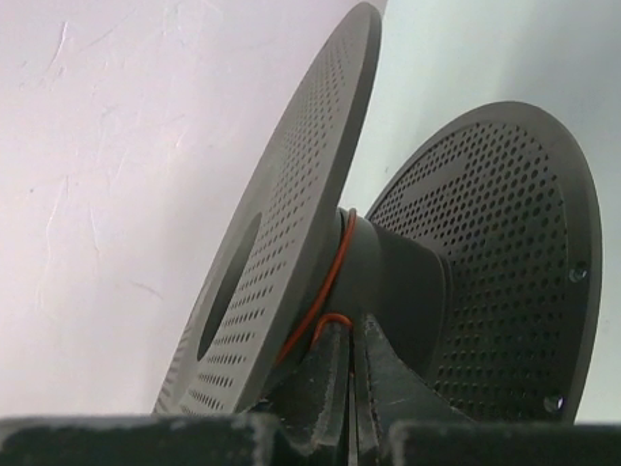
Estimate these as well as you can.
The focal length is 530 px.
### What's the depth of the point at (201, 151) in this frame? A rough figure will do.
67 centimeters.

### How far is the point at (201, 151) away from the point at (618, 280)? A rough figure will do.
51 centimeters.

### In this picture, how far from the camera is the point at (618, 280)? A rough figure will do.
29 centimeters.

